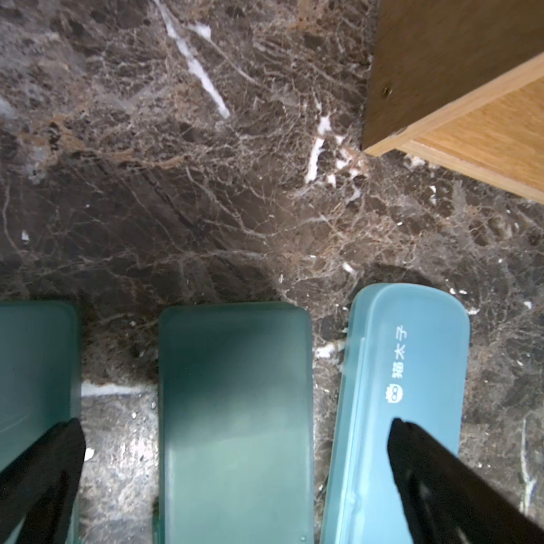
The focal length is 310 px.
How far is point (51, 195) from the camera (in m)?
0.134
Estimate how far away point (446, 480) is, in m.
0.073
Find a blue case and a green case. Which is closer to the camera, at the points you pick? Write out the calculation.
Blue case: pixel (408, 341), depth ≈ 16.4 cm
Green case: pixel (235, 352), depth ≈ 12.9 cm
Compare the depths: 12.9 < 16.4
Closer: green case
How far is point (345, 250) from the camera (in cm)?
17.7
